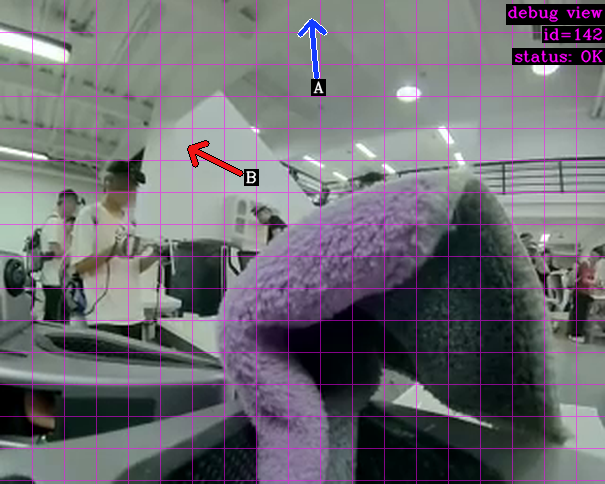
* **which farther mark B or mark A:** mark B
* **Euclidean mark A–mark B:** 257 cm
